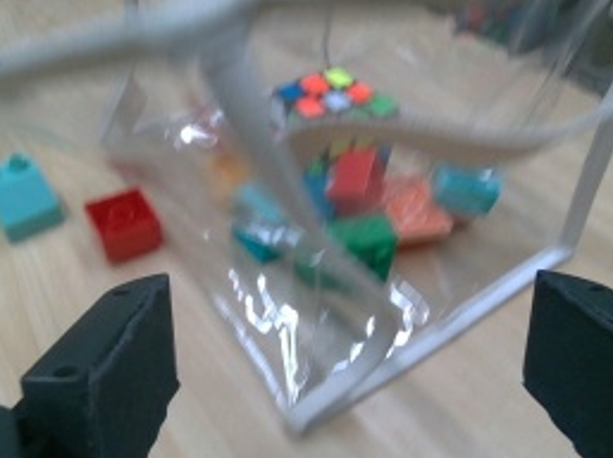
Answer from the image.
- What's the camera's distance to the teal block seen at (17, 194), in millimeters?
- The teal block seen at (17, 194) sits about 278 mm away.
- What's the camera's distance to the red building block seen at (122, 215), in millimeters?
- The red building block seen at (122, 215) sits about 278 mm away.
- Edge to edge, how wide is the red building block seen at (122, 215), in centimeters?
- Looks like 3.0 cm.
